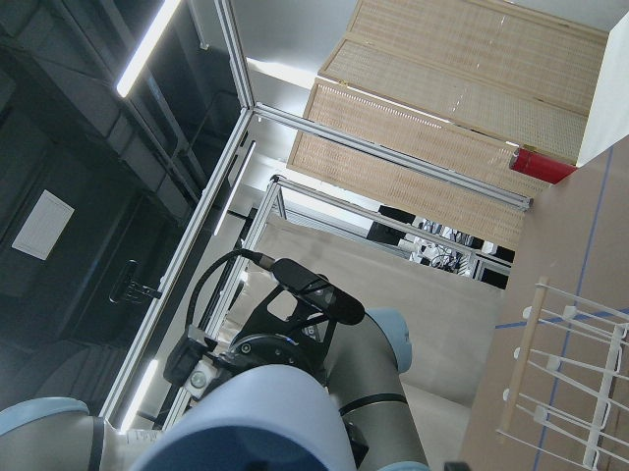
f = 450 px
Tell me the distance from the camera to pixel (593, 60).
(1) 31.1 ft (2) 6.8 ft (3) 11.3 ft (4) 18.7 ft
(2)
Can you tell me which is farther away, pixel (521, 187) or pixel (567, 173)?
(1) pixel (521, 187) (2) pixel (567, 173)
(1)
Need depth of pixel (440, 89) from the camera.
(1) 2.8 ft (2) 4.3 ft (3) 9.8 ft (4) 6.5 ft
(4)
Looking at this photo, what's the depth of pixel (448, 190)?
(1) 2.4 ft (2) 3.9 ft (3) 9.8 ft (4) 6.2 ft
(4)
Could you check which is nearer to the camera, pixel (376, 42) or pixel (172, 373)?
(1) pixel (376, 42) (2) pixel (172, 373)
(2)
